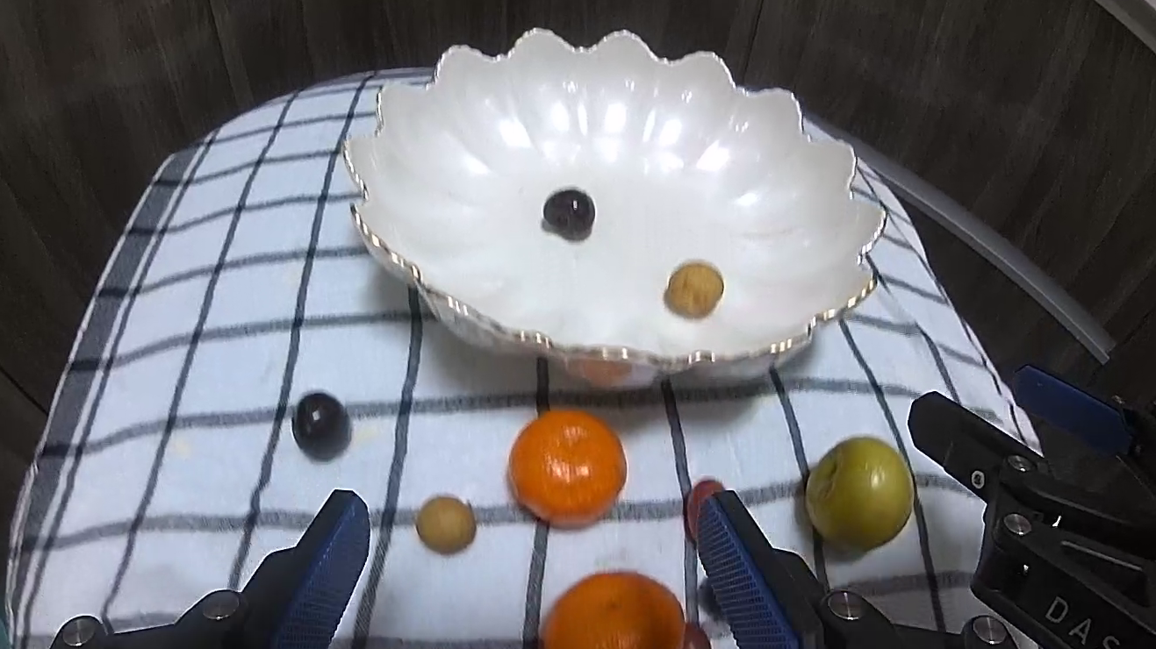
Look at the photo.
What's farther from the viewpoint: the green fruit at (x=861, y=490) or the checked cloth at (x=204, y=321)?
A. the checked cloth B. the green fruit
A

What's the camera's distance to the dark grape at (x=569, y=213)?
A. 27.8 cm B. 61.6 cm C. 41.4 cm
A

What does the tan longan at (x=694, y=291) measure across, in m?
0.028 m

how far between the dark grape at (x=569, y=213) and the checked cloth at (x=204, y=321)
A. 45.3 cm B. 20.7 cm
B

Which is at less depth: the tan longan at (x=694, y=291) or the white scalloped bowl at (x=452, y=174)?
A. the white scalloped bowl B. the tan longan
B

